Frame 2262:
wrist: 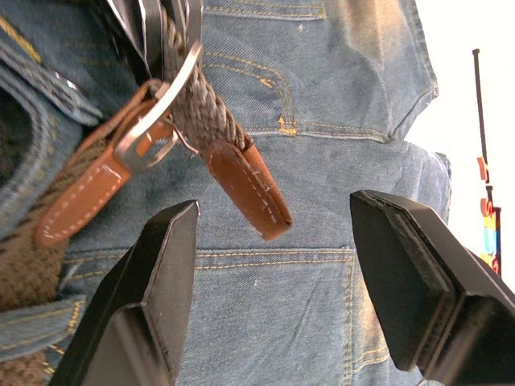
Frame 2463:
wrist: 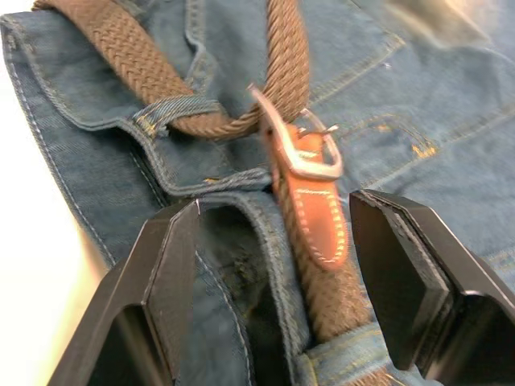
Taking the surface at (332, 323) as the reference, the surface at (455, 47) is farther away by 6.9 in.
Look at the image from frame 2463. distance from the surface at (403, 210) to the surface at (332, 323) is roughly 1.8 in
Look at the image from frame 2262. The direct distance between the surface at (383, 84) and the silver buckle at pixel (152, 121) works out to 11.0 in.
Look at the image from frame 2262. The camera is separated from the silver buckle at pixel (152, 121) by 3.6 in.
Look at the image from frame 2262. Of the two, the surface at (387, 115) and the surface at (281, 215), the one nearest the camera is the surface at (281, 215).
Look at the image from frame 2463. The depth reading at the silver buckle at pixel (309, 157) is 4.9 in.
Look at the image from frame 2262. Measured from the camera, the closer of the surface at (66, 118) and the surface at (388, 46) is the surface at (66, 118).
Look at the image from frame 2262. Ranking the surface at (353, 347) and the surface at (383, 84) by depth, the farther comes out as the surface at (383, 84).
